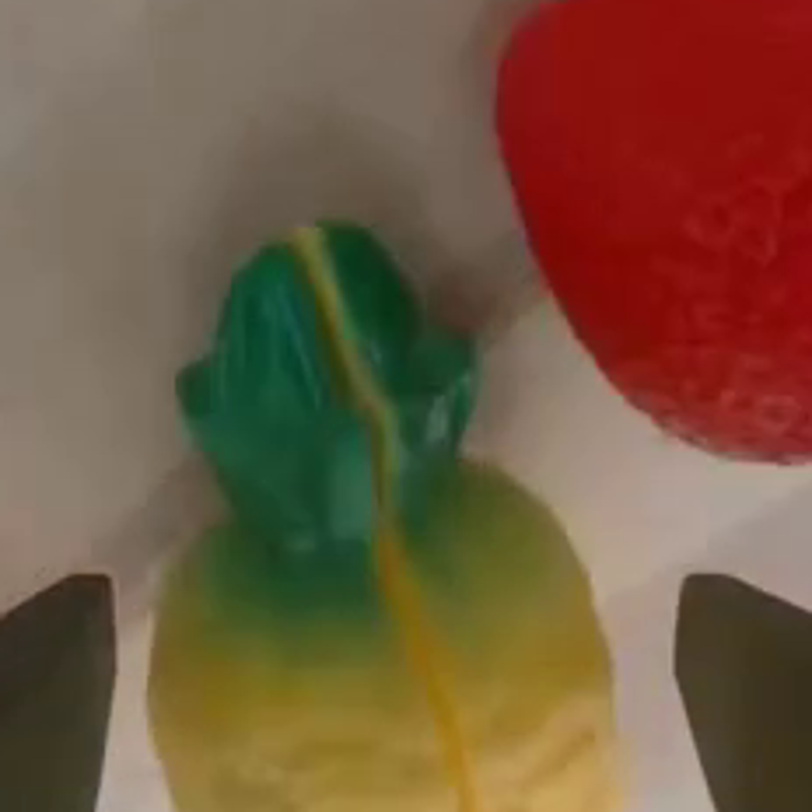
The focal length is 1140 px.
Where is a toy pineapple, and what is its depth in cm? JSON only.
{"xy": [379, 659], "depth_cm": 10.2}
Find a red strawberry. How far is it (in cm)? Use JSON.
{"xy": [792, 117], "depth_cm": 7.6}
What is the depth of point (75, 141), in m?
0.106
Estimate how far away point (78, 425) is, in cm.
12.8
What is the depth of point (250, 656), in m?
0.106
